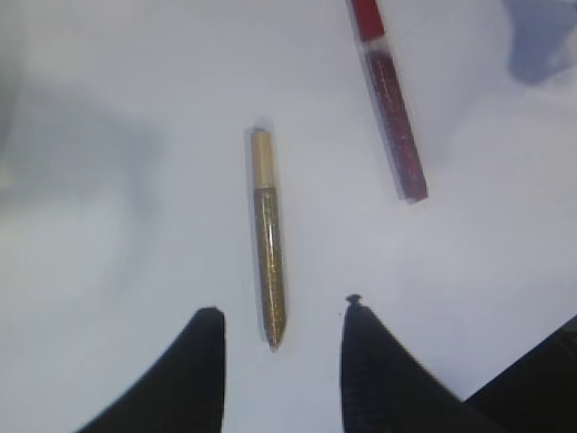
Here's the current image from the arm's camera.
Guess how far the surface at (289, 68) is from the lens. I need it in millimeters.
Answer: 313 millimeters
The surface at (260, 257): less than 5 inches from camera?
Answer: No
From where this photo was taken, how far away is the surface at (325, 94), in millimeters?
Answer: 318 millimeters
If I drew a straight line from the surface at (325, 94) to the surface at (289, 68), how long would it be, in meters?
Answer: 0.026 meters
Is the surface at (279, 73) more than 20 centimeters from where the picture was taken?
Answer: Yes
